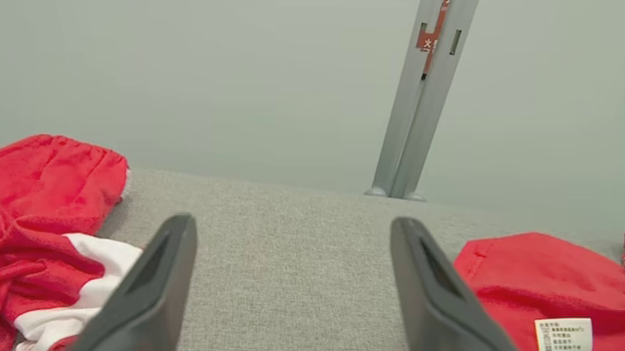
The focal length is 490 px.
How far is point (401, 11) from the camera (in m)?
0.670
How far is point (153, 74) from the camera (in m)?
0.708
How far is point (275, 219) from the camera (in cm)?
40.1
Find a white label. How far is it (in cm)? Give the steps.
Position in the image: (565, 335)
Edges: (539, 350), (592, 346)
Apparent size = √((592 − 539)² + (350 − 346)²) = 53 px
Actual size ≈ 2.5 cm
Distance from the camera = focal length × actual size ÷ apparent size = 490 × 2.5 ÷ 53 = 23.1 cm
